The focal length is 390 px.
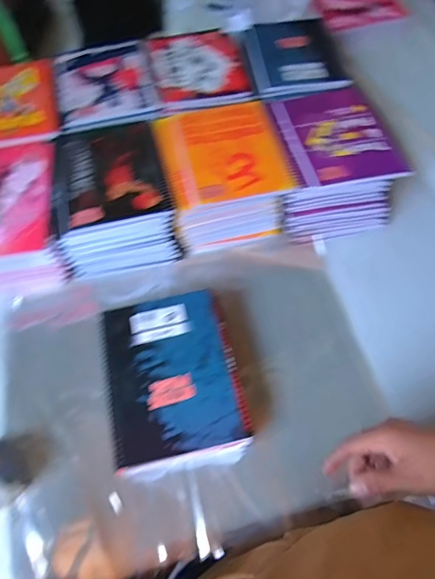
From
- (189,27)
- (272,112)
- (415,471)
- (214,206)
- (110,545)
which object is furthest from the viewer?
(189,27)

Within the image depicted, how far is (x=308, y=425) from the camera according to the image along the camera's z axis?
1.727ft

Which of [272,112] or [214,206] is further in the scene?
[272,112]

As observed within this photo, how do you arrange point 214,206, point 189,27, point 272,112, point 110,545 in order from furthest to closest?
point 189,27 > point 272,112 > point 214,206 > point 110,545

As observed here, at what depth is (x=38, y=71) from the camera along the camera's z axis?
2.212 feet

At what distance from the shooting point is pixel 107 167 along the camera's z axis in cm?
56.8

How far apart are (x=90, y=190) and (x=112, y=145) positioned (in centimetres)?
9.6

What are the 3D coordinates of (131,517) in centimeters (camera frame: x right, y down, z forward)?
(-10.1, 26.6, 45.2)

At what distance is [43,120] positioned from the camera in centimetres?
62.3

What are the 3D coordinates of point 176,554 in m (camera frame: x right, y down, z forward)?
(-0.046, 0.297, 0.433)

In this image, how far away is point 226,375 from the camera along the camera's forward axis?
1.542 feet

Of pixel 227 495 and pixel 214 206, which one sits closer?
pixel 227 495

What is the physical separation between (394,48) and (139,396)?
907 millimetres

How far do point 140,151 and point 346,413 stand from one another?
0.48 meters

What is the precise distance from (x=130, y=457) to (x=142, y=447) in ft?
0.05

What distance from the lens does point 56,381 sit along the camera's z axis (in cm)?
53.4

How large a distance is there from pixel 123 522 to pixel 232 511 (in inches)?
4.97

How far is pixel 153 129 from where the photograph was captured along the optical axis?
616mm

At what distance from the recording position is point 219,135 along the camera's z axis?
0.59m

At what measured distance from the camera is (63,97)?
25.50 inches

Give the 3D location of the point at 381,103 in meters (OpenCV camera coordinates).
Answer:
(0.297, -0.338, 0.703)

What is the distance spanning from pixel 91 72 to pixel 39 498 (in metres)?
0.67

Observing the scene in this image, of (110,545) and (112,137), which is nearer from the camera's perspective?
(110,545)
